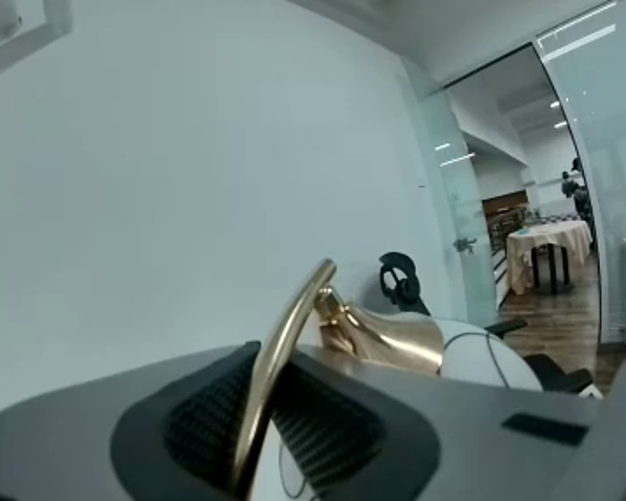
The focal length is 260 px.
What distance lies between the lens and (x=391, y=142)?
1433 millimetres

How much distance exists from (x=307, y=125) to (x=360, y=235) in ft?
1.733

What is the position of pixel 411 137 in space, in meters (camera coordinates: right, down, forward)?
(0.652, -0.703, 1.594)

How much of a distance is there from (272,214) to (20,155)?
0.794 metres

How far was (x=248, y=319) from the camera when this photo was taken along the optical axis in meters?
0.814

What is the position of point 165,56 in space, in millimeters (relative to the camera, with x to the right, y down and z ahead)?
(-483, -658, 659)

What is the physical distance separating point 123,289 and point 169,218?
0.237 meters

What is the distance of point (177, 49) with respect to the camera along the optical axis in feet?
2.251

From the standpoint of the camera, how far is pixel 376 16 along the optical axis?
196.2cm

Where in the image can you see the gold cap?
(393,338)

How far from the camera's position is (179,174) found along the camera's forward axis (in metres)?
0.696

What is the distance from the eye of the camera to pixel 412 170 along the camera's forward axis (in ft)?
5.061

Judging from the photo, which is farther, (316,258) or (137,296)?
(316,258)

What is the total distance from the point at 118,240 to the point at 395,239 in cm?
119.5

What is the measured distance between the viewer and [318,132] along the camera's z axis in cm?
107.2

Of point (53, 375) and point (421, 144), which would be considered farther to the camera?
point (421, 144)

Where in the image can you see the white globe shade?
(486, 356)

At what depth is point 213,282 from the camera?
29.50 inches

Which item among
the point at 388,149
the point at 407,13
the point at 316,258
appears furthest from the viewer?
the point at 407,13

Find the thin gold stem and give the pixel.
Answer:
(277, 368)
